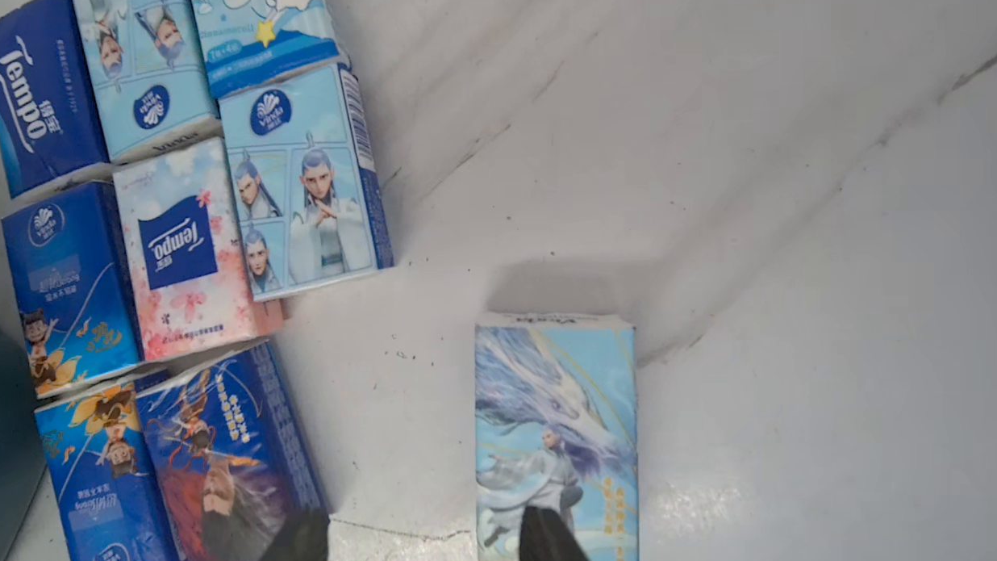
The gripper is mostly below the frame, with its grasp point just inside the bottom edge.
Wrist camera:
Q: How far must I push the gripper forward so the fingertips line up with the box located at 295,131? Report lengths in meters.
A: The fingertips would come level with the box located at 295,131 after a forward move of 0.129 m.
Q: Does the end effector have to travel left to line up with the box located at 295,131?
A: Yes.
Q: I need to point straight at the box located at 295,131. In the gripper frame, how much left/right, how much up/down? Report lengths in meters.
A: Aligning the claw with the box located at 295,131 in the gripper's own frame takes 0.047 m to the left and 0.029 m up.
